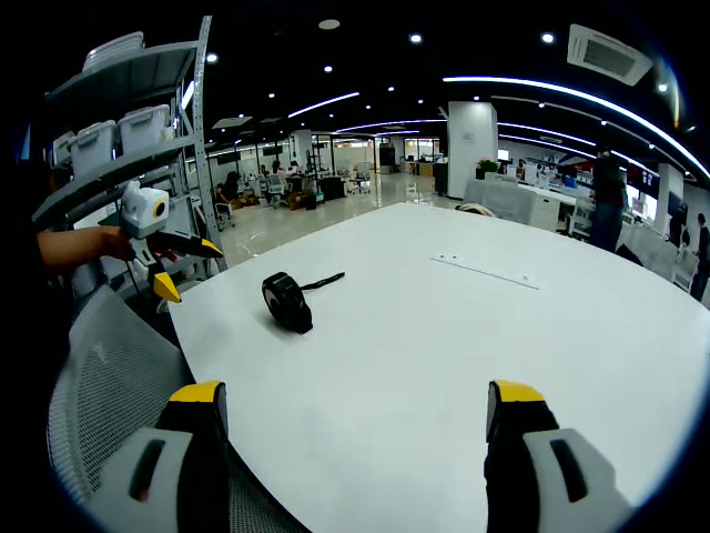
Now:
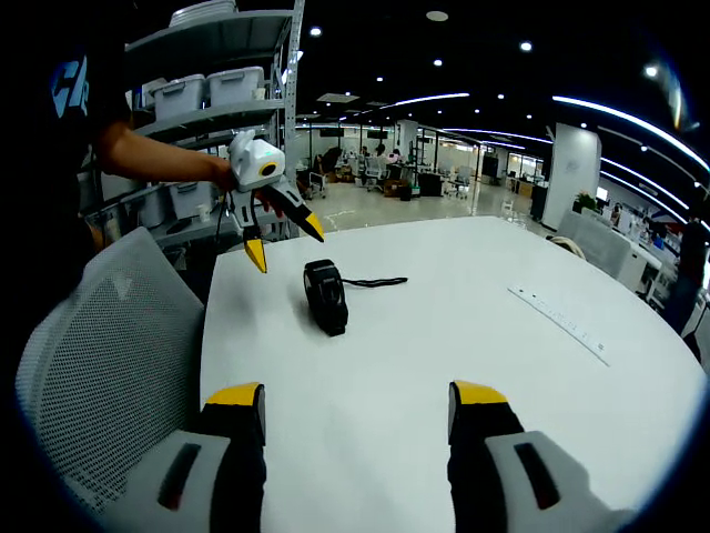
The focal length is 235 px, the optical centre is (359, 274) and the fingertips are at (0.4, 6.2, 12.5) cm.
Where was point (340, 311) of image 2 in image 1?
[304, 312]
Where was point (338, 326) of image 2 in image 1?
[307, 323]
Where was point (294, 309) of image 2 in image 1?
[261, 323]
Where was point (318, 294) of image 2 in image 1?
[284, 301]
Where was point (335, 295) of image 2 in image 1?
[298, 298]
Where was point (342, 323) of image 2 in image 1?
[309, 321]
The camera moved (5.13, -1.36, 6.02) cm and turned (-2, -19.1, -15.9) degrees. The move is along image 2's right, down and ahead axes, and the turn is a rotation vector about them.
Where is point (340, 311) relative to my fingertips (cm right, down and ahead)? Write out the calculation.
Match in image 1: (304, 312)
Lens distortion: small
Corrected for the turn = (304, 312) rotated by (2, 19.1, 15.9) degrees = (376, 297)
Parallax in x = 376 - 340 = 36 px
Pixels from centre = 376 - 359 = 17 px
Depth = (focal length * move right - pixels from centre * move ahead) / parallax = (235 * 5.13 - 17 * 6.02) / 36 = (1205.55 - 102.34) / 36 = 1103.21 / 36 = 30.6 cm
Right of the camera = (x - centre x) * depth / focal length = (340 - 359) * 30.6 / 235 = -2.5 cm
Down from the camera = (y - centre y) * depth / focal length = (311 - 274) * 30.6 / 235 = 4.8 cm
Offset = (right, down, depth) - fingertips = (-2.5, 4.8, 30.6) - (0.4, 6.2, 12.5) = (-2.9, -1.4, 18.1) cm
Would the fingertips close on that exact spot? no
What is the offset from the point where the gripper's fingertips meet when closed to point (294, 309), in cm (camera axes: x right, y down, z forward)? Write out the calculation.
Match in image 1: (261, 323)
Lens distortion: too large to triangulate
Depth ~ 37.2 cm
Right of the camera ~ -10.6 cm
Down from the camera ~ 5.7 cm
Offset = (right, down, depth) - fingertips = (-10.6, 5.7, 37.2) - (0.4, 6.2, 12.5) = (-11.0, -0.5, 24.7) cm
Would the fingertips close on that exact spot? no
